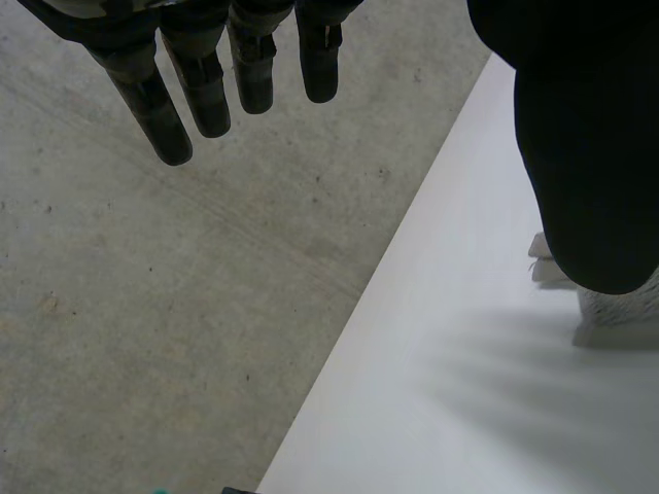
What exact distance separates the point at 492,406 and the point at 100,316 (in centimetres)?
56.7

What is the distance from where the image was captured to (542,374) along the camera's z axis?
242mm

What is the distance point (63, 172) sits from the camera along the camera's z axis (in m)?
0.61

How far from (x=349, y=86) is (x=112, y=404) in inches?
25.73

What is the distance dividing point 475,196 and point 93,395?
603 millimetres

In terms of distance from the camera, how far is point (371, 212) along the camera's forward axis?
72.1 cm

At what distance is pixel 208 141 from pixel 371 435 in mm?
514

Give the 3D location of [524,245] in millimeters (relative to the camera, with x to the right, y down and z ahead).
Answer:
(159, -4, 330)

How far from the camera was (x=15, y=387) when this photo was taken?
57.1 centimetres

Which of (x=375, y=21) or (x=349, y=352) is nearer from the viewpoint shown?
(x=349, y=352)

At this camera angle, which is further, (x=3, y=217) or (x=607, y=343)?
(x=3, y=217)

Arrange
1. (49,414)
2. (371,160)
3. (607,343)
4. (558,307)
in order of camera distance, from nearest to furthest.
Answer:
(607,343)
(558,307)
(49,414)
(371,160)

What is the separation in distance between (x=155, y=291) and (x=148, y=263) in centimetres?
4.5

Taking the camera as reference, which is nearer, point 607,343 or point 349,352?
point 607,343

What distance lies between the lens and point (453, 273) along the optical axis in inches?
16.46

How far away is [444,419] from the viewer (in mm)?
302

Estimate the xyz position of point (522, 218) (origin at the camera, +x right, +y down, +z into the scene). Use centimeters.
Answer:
(16.9, -2.8, 35.4)

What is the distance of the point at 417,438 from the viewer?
0.32 metres

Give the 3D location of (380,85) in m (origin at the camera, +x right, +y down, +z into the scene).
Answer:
(0.093, -0.306, 0.748)

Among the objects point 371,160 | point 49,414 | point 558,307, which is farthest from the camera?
point 371,160

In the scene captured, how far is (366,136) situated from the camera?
0.73 m

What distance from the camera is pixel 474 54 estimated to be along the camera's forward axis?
803mm

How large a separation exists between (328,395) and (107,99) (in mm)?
571
